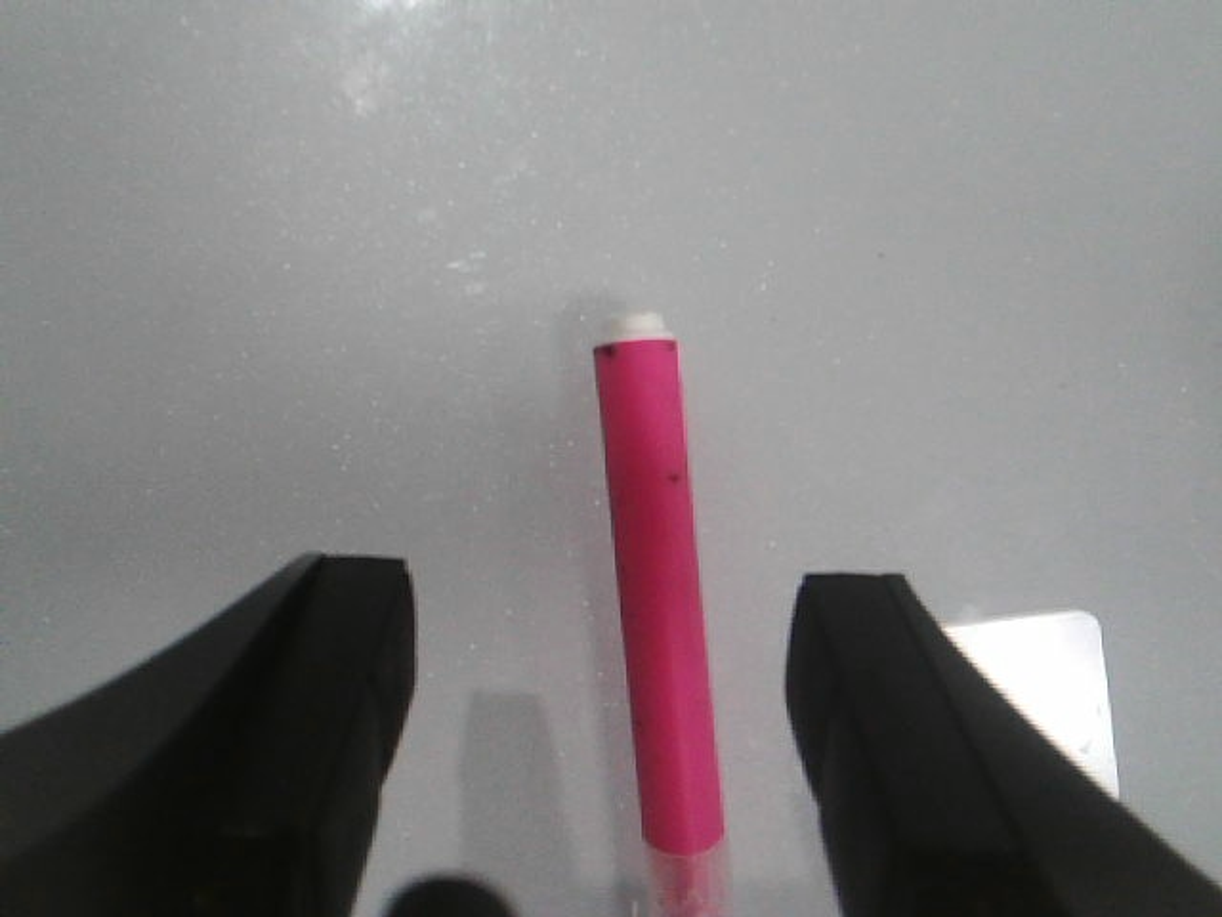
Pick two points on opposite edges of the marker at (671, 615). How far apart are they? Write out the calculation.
Real size: about 1.5 cm
Edge pixels: (620, 621), (702, 613)
Apparent size = sqrt((702 - 620)^2 + (621 - 613)^2) = 82 px
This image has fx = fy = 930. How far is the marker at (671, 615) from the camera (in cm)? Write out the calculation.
Distance from the camera = focal length * real size / apparent size = 930 * 1.5 / 82 = 17.0 cm
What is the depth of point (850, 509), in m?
0.180
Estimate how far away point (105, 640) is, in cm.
17.6
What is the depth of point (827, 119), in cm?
18.1
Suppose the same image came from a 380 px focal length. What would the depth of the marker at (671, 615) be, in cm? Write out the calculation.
Distance from the camera = focal length * real size / apparent size = 380 * 1.5 / 82 = 7.0 cm
